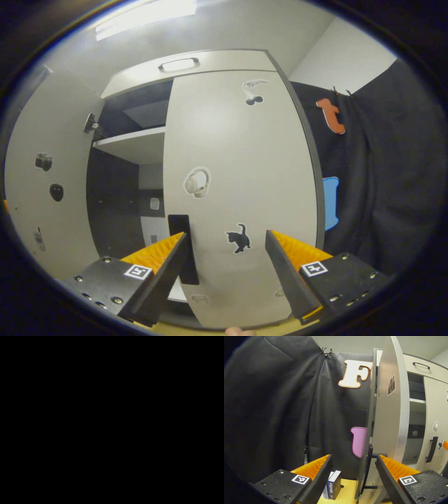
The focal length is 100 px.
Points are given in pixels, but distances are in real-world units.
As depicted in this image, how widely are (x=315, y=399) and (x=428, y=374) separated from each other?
718 mm

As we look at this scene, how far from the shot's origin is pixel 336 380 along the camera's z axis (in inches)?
26.94

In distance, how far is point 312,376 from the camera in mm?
586

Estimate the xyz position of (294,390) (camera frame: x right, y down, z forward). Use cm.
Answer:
(-23.6, -17.8, 47.5)

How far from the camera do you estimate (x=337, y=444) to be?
2.261ft

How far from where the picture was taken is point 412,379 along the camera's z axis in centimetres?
36.6

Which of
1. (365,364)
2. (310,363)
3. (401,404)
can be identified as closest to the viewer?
(401,404)

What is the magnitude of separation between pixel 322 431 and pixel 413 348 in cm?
167.3

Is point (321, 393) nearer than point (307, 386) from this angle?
No

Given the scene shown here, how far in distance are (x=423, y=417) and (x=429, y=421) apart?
30.1 centimetres

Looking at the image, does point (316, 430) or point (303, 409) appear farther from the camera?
point (316, 430)

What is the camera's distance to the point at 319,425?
2.151 ft

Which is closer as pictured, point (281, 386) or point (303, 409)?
point (281, 386)

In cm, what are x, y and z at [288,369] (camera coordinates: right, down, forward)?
(-26.1, -27.7, 38.9)

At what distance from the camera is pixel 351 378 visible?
645mm

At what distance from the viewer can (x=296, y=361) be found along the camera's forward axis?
41.4 cm

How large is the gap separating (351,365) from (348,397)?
0.320 meters

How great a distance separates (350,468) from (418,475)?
72.7 centimetres

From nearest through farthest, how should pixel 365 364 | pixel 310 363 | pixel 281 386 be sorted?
pixel 281 386
pixel 310 363
pixel 365 364

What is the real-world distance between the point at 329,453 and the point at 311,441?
6.84 inches

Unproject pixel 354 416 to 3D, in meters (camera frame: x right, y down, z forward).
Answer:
(0.125, -0.024, 0.647)

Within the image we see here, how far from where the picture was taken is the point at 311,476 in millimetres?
85

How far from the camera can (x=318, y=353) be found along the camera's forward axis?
0.620 m
